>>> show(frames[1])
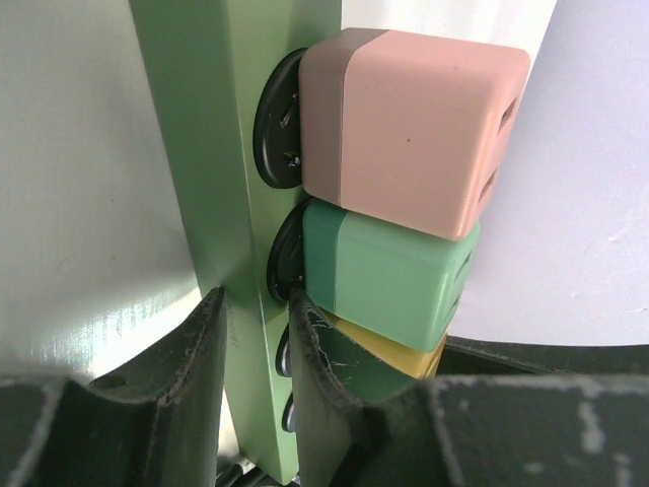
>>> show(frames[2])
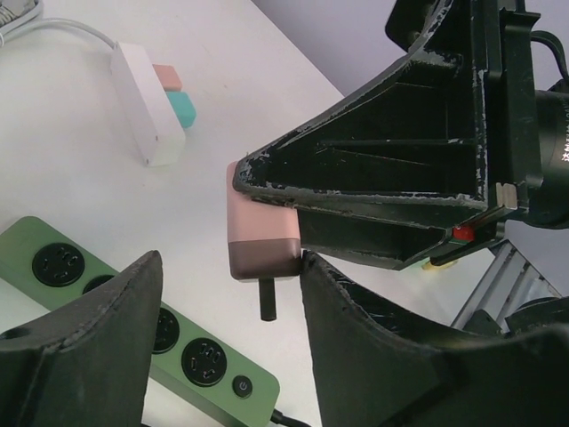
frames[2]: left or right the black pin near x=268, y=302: right
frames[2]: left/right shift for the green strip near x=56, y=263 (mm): 133 to the left
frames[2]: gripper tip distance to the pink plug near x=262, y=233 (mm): 20
